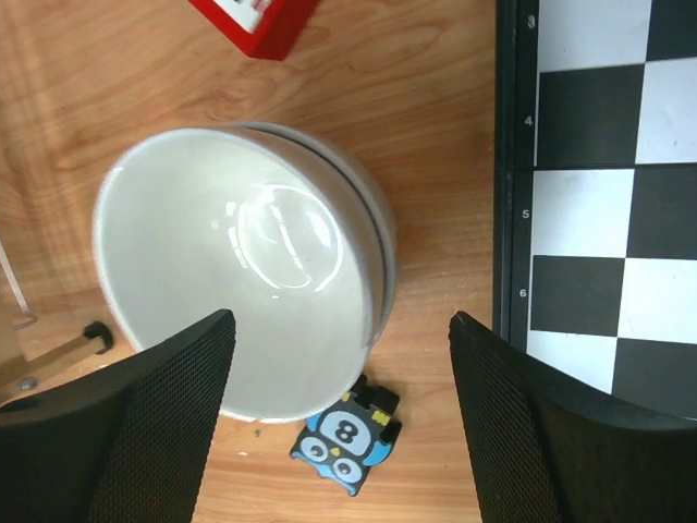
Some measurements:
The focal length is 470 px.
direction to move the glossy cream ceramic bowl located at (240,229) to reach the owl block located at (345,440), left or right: right
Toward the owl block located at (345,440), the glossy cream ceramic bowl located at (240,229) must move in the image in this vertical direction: down.
